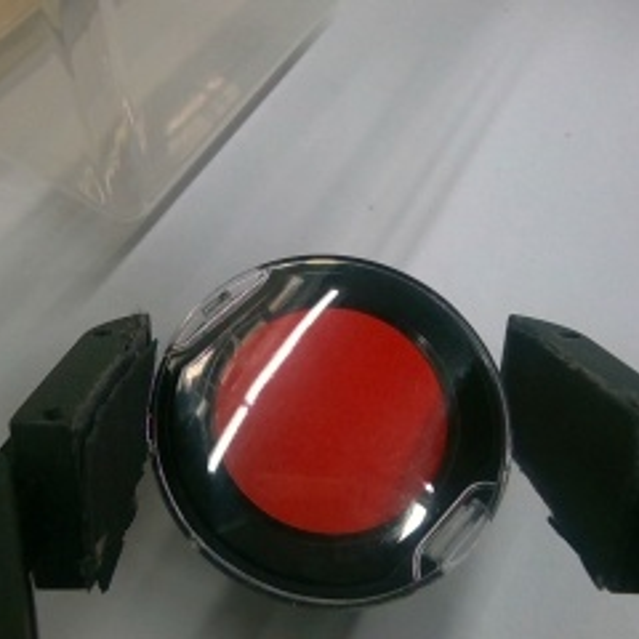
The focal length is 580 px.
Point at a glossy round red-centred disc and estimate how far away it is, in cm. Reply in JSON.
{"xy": [328, 406], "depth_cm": 8.7}
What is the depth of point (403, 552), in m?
0.079
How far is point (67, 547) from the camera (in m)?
0.068
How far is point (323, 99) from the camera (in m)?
0.188
